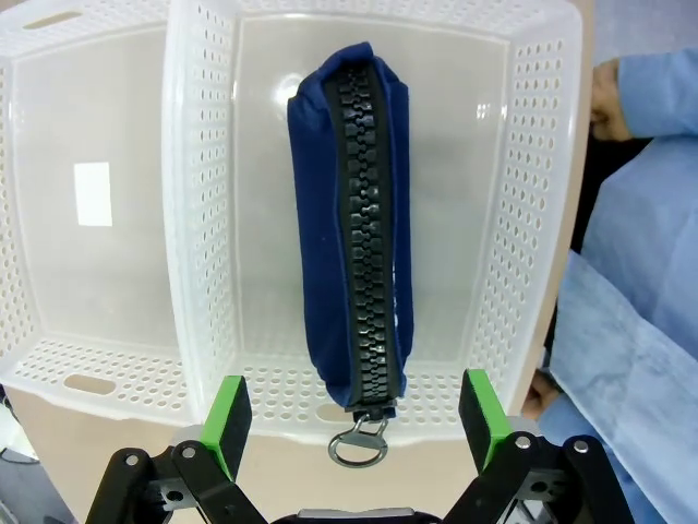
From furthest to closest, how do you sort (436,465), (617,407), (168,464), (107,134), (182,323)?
(436,465) → (617,407) → (107,134) → (182,323) → (168,464)

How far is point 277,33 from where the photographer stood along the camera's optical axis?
22.7cm

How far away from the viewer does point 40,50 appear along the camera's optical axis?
20.5 cm

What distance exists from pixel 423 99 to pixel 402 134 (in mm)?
34

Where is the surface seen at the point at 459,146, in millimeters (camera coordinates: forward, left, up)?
(257, -76, 84)

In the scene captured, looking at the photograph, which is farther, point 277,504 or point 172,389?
point 277,504

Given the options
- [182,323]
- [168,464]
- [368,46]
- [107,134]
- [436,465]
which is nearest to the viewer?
[168,464]

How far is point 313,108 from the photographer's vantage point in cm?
20.2

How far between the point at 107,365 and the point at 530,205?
1.125 feet

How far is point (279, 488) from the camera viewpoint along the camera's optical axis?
0.381m

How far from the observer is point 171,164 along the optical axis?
7.30 inches

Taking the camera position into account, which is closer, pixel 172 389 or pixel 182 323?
pixel 182 323

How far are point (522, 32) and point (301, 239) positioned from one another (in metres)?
0.204

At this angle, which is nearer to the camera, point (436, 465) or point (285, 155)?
point (285, 155)

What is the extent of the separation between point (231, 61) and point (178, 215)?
4.56 inches

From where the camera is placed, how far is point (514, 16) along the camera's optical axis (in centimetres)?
18.7

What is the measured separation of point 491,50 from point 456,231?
13.3 centimetres

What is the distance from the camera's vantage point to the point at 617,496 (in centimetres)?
6.6

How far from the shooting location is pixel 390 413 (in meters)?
0.241

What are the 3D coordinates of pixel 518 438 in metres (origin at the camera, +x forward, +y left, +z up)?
(0.093, -0.046, -0.045)

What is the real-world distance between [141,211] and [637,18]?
1.678 meters

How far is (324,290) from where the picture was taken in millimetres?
242

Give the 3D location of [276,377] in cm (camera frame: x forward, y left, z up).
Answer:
(29.5, 5.6, -8.3)
